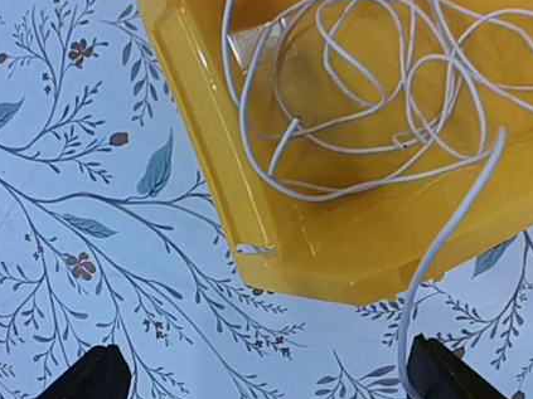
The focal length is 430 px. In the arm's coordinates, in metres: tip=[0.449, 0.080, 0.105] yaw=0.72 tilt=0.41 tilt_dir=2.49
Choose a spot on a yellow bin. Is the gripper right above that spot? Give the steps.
Yellow bin: pixel (184, 88)
Spot straight below the gripper: (275, 295)
Offset right in the picture: about -0.032 m
Offset up in the picture: about 0.072 m
Picture right, in the arm's axes = (cos(yaw), sin(yaw)) = (cos(0.72), sin(0.72)) = (0.752, 0.659)
Picture up, in the arm's axes = (-sin(yaw), cos(yaw)) = (-0.659, 0.752)
Move = offset right * picture right + offset up * picture up = -0.032 * (0.752, 0.659) + 0.072 * (-0.659, 0.752) = (-0.072, 0.033) m
New position = tip + move = (0.449, 0.080) + (-0.072, 0.033) = (0.377, 0.113) m
Distance to move = sqrt((-0.072)^2 + 0.033^2) = 0.079 m
Lined up (within 0.02 m)? 0.079 >= 0.02, so no
